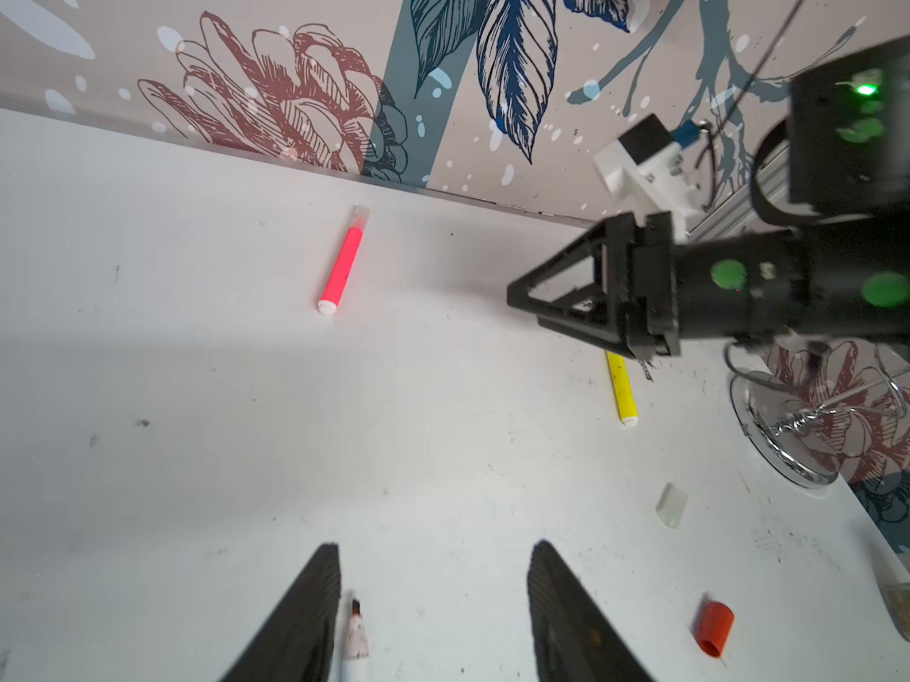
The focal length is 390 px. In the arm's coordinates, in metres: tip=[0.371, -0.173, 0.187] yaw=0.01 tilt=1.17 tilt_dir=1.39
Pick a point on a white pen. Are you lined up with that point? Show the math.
White pen: at (355, 645)
Going straight down, the gripper lands at: (311, 616)
Offset right in the picture ≈ 0.024 m
Offset up in the picture ≈ -0.013 m
Picture right, in the arm's axes = (cos(yaw), sin(yaw)) = (cos(0.01), sin(0.01)) = (1.000, 0.010)
Picture up, in the arm's axes = (-sin(yaw), cos(yaw)) = (-0.010, 1.000)
Move = offset right × picture right + offset up × picture up = 0.024 × (1.000, 0.010) + (-0.013) × (-0.010, 1.000) = (0.024, -0.013) m
Goal = tip + move = (0.371, -0.173) + (0.024, -0.013) = (0.395, -0.186) m
Distance to move = √(0.024² + (-0.013)²) = 0.027 m
Lined up (within 0.02 m)? 0.027 ≥ 0.02, so no
